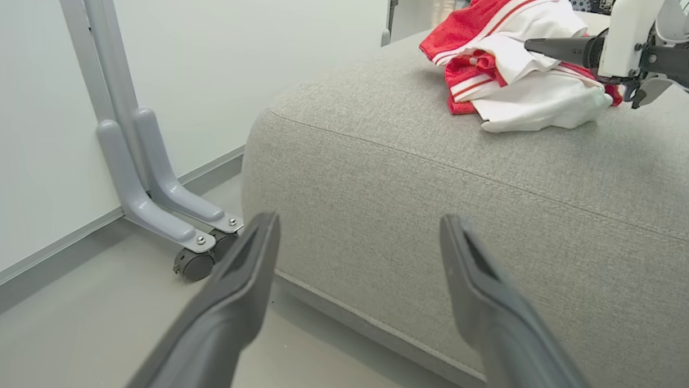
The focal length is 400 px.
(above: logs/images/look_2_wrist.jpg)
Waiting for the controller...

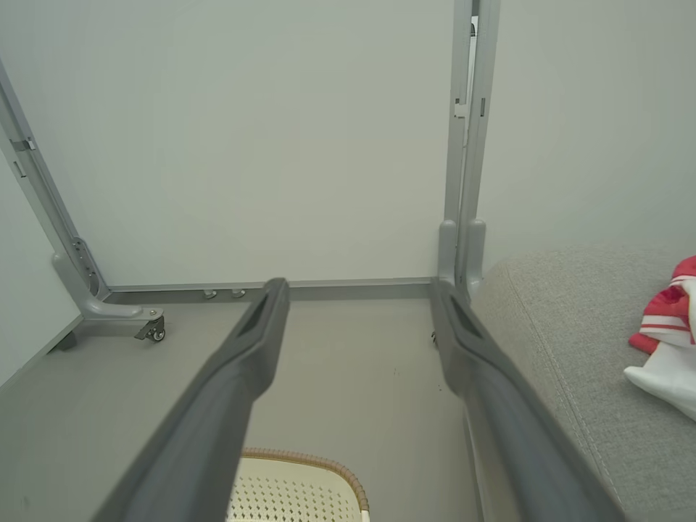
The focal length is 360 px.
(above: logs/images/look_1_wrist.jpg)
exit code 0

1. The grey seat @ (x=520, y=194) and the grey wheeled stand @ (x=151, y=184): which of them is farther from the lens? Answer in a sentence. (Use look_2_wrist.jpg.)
The grey wheeled stand is more distant.
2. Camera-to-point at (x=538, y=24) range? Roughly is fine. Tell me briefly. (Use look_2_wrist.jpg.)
Looks like 39 centimeters.
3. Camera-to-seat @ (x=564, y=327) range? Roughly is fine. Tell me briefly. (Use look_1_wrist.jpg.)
Depth: 35 centimeters.
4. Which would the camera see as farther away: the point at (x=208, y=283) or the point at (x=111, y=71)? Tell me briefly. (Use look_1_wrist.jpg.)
The point at (x=208, y=283), by depth.
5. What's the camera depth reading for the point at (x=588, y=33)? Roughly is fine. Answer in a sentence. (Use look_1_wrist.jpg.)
The point at (x=588, y=33) sits about 63 centimeters away.
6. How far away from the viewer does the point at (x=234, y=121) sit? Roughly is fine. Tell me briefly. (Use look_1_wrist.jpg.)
Looks like 76 centimeters.
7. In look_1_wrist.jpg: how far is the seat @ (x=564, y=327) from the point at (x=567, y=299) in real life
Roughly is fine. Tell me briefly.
About 4 centimeters.
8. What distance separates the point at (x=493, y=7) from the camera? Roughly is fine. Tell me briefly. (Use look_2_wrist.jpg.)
43 centimeters.
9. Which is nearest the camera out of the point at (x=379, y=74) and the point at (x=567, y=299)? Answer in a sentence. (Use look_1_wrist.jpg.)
The point at (x=567, y=299) is the nearer one.
